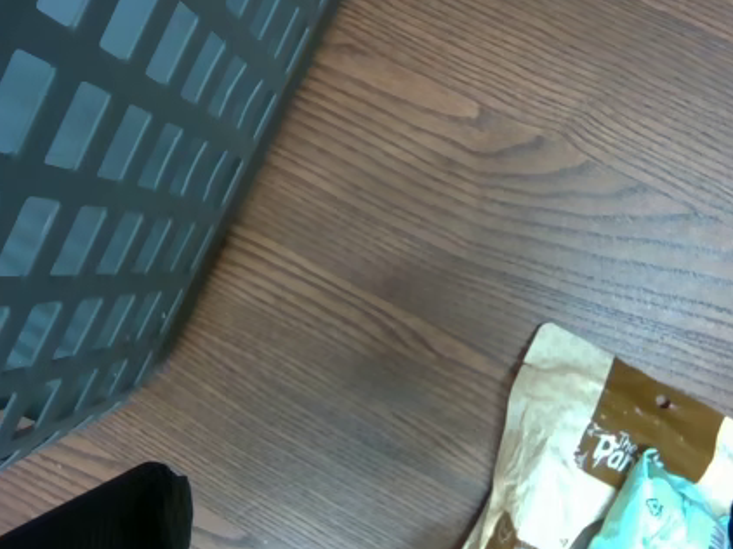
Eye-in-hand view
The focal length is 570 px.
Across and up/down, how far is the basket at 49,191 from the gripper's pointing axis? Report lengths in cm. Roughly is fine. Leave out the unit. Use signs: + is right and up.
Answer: [-12, 3]
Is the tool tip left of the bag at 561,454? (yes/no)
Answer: yes
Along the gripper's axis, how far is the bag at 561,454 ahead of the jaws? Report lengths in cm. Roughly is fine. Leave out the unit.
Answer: 17
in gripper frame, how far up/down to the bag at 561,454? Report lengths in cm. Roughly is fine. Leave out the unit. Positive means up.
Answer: -14
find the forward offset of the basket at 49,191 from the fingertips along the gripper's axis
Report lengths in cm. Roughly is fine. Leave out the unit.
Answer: 9
